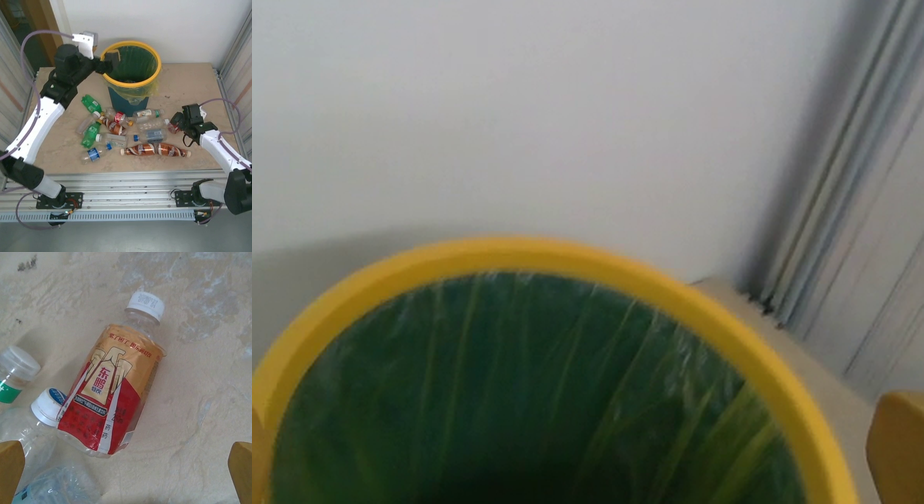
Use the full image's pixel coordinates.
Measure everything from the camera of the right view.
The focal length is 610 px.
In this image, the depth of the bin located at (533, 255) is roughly 385 mm.
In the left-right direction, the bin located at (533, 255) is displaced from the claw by 17 mm to the left.
